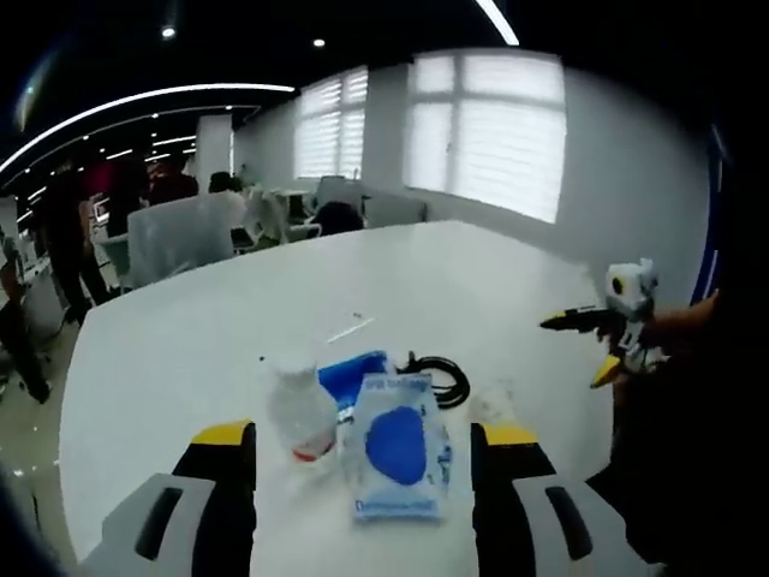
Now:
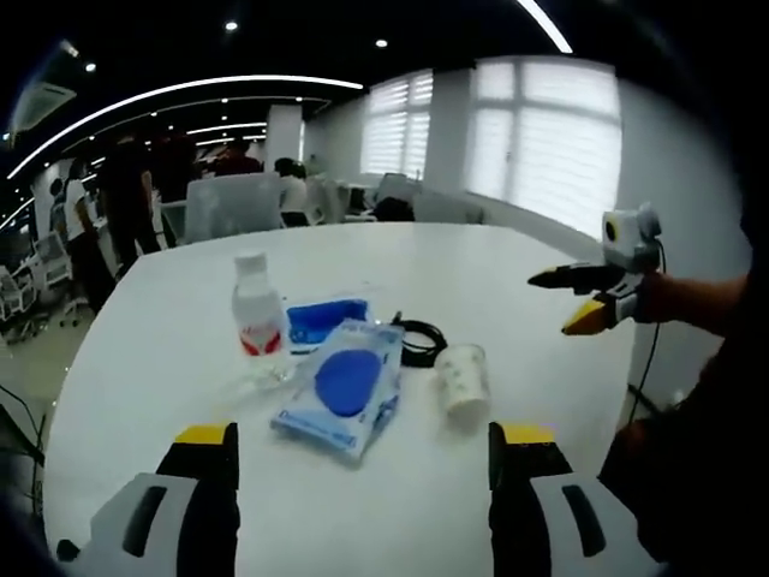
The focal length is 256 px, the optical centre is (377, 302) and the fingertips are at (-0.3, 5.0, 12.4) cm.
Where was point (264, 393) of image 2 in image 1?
[318, 482]
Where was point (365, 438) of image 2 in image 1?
[442, 498]
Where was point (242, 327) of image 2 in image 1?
[296, 442]
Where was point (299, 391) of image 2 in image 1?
[360, 472]
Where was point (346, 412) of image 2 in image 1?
[412, 479]
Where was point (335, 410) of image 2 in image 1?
[401, 480]
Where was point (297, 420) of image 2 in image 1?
[374, 506]
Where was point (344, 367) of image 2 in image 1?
[388, 431]
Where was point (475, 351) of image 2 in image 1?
[506, 386]
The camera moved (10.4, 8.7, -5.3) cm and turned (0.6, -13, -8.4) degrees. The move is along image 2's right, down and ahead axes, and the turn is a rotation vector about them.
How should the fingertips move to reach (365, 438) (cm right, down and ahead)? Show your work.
Same point in image 1: (442, 498)
Lens distortion: too large to triangulate
Depth by eye ≈ 26.0 cm
Right of the camera ≈ -1.4 cm
Down from the camera ≈ 15.3 cm
From the fingertips = (right, down, depth) - fingertips = (-1.4, 15.3, 26.0) - (-0.3, 5.0, 12.4) = (-1.1, 10.3, 13.6) cm
Would the fingertips close on that exact spot? no
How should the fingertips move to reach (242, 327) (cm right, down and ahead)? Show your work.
Same point in image 1: (296, 442)
Lens distortion: too large to triangulate
Depth by eye ≈ 25.3 cm
Right of the camera ≈ -14.9 cm
Down from the camera ≈ 2.7 cm
From the fingertips = (right, down, depth) - fingertips = (-14.9, 2.7, 25.3) - (-0.3, 5.0, 12.4) = (-14.6, -2.3, 12.9) cm
Would the fingertips close on that exact spot? no
